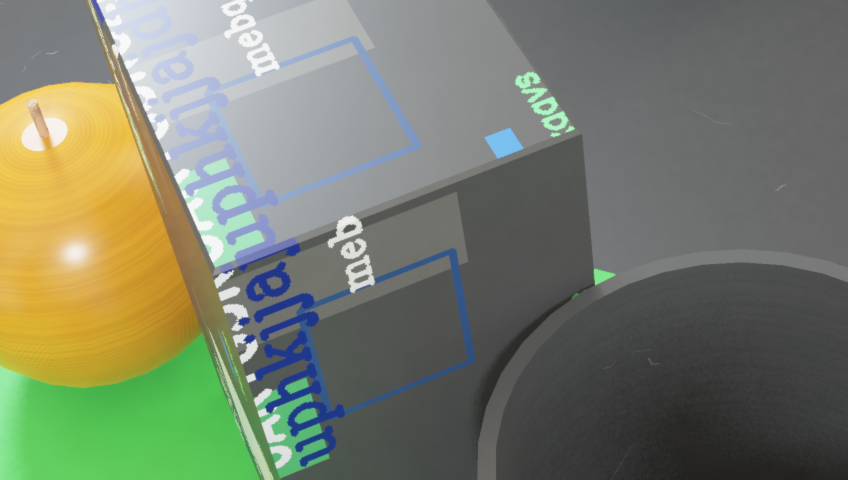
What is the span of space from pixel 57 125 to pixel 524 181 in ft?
0.54

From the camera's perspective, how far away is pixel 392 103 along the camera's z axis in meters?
0.29

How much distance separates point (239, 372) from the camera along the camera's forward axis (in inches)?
12.23

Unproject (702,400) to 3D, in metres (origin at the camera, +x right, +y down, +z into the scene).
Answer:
(0.053, 0.030, 0.338)

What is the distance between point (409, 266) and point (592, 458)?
7.0 centimetres

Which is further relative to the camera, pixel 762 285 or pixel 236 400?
pixel 236 400

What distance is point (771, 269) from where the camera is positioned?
0.31 meters

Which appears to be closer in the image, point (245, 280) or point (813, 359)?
point (245, 280)

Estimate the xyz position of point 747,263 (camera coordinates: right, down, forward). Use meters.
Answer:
(0.056, 0.004, 0.308)

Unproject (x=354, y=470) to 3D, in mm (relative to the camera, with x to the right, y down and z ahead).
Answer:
(-13, 42, 320)

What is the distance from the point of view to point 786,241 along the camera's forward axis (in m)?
1.42

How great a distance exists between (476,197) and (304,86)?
37mm

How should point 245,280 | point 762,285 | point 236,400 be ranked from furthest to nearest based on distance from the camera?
point 236,400
point 762,285
point 245,280

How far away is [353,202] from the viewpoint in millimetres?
278

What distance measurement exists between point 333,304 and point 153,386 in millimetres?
173

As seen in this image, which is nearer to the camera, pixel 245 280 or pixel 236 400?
pixel 245 280

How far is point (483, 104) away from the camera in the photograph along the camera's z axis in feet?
0.95

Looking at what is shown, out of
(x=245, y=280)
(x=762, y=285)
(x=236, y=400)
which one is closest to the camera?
(x=245, y=280)

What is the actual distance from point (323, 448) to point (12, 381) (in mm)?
169

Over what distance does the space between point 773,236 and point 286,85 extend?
1166 mm

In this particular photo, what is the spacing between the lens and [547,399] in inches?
12.29

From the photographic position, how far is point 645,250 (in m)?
1.43

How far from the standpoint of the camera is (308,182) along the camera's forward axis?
0.926 feet
